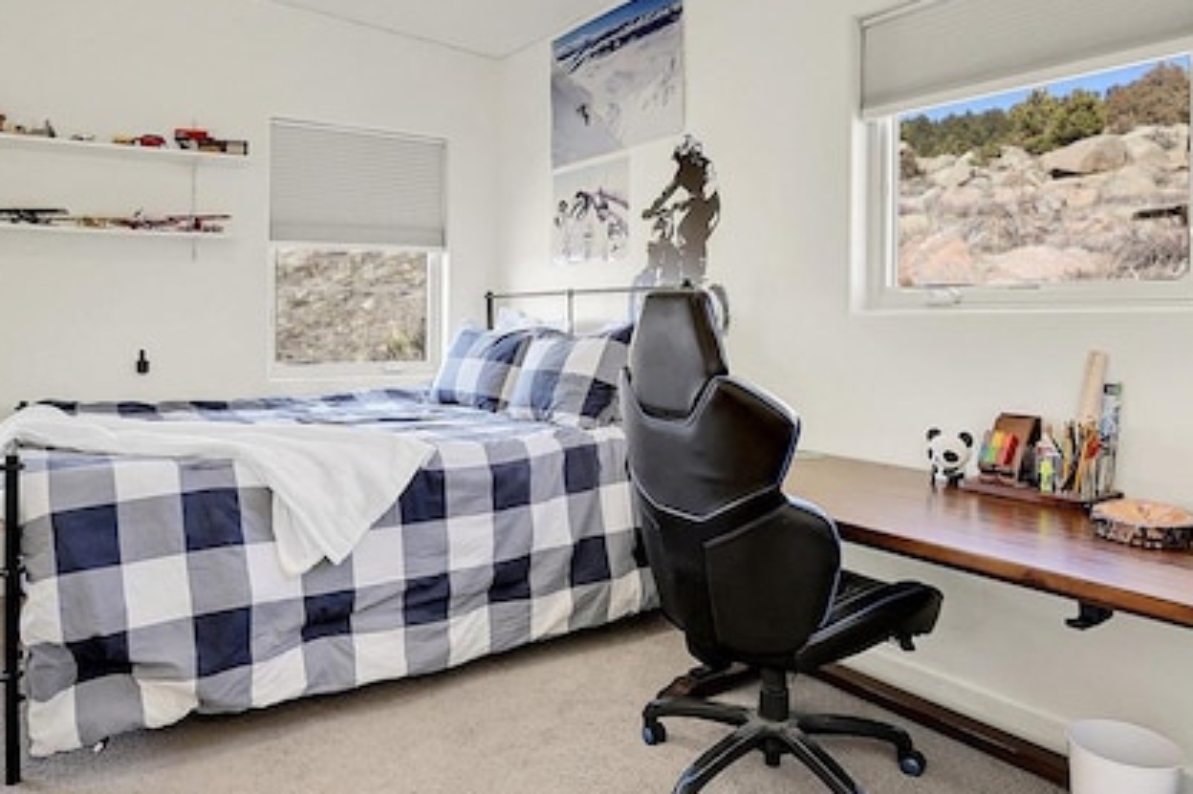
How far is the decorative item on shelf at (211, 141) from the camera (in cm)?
376.2
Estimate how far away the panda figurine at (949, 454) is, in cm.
237.4
